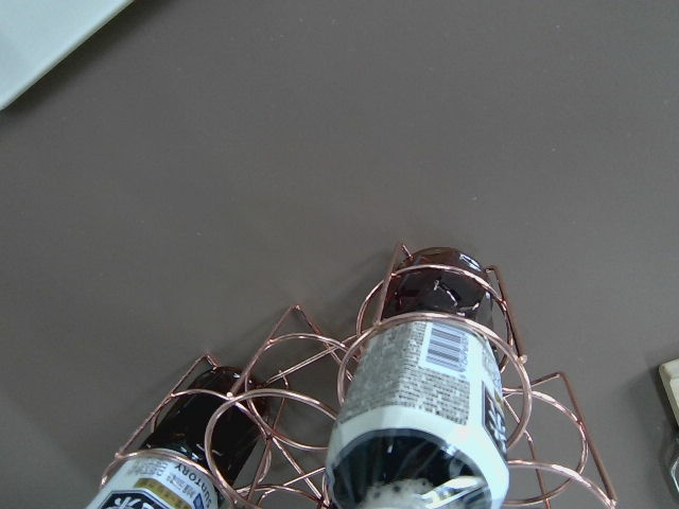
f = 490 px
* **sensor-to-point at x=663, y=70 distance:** 11 inches.
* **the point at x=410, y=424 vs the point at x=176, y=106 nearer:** The point at x=410, y=424.
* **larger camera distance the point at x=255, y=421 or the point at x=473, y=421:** The point at x=255, y=421.
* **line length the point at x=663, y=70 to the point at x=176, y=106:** 11 inches.
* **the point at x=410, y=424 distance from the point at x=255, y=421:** 8 inches.
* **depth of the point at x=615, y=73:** 11 inches.
